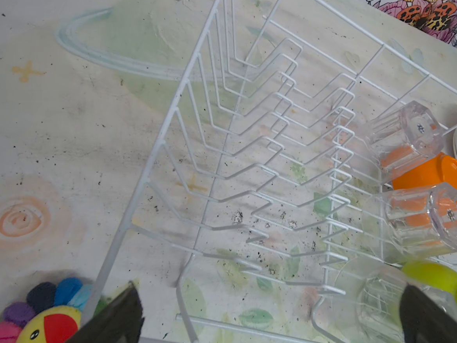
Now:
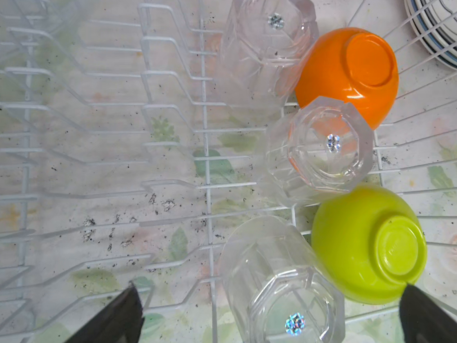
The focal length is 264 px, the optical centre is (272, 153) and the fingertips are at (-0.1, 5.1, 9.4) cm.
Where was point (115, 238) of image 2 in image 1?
[253, 234]
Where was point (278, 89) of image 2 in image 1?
[397, 170]
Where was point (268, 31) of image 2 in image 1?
[417, 132]
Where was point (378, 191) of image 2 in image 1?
[450, 269]
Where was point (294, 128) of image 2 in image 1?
[430, 195]
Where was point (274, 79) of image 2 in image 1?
[405, 162]
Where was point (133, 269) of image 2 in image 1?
[260, 265]
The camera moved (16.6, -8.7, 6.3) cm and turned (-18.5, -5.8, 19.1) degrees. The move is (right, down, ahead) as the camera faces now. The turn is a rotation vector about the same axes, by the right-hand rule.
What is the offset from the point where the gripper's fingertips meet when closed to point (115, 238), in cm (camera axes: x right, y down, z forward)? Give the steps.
In image 1: (253, 234)
Lens distortion: small
Without the rotation = (253, 234) rotated by (18.5, 5.8, -19.1) degrees = (292, 145)
Parallax in x = 292 − 115 = 177 px
Pixels from centre = 292 − 272 = 20 px
Depth = (focal length × move right − pixels from centre × move ahead) / parallax = (264 × 16.6 − 20 × 6.3) / 177 = (4382.4 − 126) / 177 = 4256.4 / 177 = 24.0 cm
Right of the camera ≈ -14.2 cm
Down from the camera ≈ 7.2 cm
Offset = (right, down, depth) − fingertips = (-14.2, 7.2, 24.0) − (-0.1, 5.1, 9.4) = (-14.1, 2.1, 14.6) cm
Would the fingertips close on that exact spot? no
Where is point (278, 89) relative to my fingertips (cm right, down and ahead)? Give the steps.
In image 1: (397, 170)
Lens distortion: small
Without the rotation = (397, 170) rotated by (18.5, 5.8, -19.1) degrees = (423, 30)
Parallax in x = 423 − 278 = 145 px
Pixels from centre = 423 − 272 = 151 px
Depth = (focal length × move right − pixels from centre × move ahead) / parallax = (264 × 16.6 − 151 × 6.3) / 145 = (4382.4 − 951.3) / 145 = 3431.1 / 145 = 23.7 cm
Right of the camera ≈ 0.5 cm
Down from the camera ≈ -5.4 cm
Offset = (right, down, depth) − fingertips = (0.5, -5.4, 23.7) − (-0.1, 5.1, 9.4) = (0.6, -10.5, 14.3) cm
Would the fingertips close on that exact spot? no
